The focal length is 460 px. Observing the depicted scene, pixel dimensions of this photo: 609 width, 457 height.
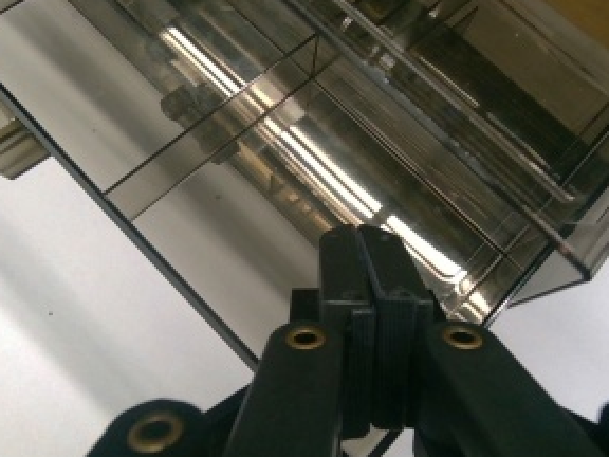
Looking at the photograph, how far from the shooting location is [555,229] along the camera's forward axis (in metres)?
0.087

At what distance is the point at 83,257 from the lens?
0.177 meters

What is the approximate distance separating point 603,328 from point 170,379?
7.03 inches

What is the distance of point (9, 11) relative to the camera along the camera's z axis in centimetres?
20.9

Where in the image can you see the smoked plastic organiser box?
(377, 119)

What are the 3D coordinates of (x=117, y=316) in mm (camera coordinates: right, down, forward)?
(-69, 32, 171)

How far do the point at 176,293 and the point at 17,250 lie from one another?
0.201 ft

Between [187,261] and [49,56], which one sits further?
[49,56]

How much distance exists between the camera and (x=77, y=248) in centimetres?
17.8

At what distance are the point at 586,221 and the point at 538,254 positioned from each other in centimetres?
1.1

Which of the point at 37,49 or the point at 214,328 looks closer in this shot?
the point at 214,328

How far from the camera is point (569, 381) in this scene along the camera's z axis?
182 mm

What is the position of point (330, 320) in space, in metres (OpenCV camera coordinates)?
(0.004, 0.015, 0.077)

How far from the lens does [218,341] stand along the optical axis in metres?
0.172

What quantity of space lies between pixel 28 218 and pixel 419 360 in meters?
0.166

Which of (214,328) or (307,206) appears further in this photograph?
(307,206)

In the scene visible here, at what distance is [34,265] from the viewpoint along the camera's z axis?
174mm

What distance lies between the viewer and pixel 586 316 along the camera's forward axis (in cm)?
19.3
